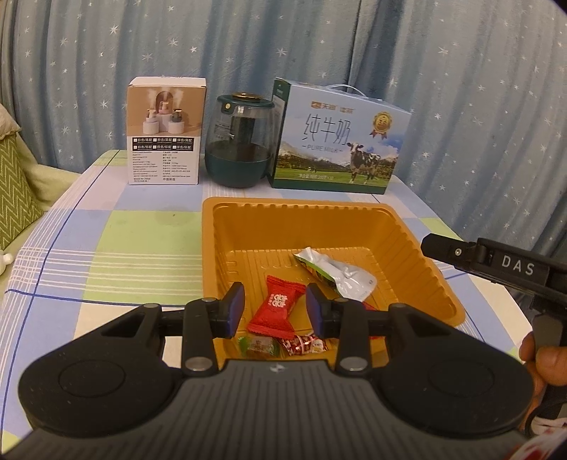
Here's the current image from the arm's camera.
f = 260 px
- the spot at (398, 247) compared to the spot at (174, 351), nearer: The spot at (174, 351)
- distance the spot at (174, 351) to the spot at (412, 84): 0.806 metres
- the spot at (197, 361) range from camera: 0.061 metres
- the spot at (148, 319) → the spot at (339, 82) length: 0.653 metres
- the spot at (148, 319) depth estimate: 0.081 metres
